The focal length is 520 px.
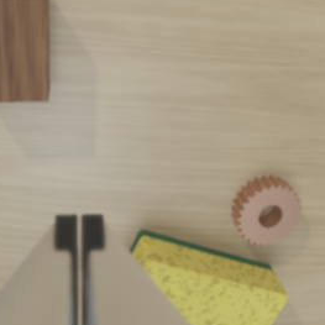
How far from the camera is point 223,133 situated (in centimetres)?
26.5

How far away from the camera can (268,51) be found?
252 millimetres

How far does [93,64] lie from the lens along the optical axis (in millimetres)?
239

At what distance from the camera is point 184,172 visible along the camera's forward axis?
0.885ft

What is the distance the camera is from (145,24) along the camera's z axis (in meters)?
0.236

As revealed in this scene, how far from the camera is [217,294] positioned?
0.264m

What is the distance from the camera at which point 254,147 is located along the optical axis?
271 millimetres
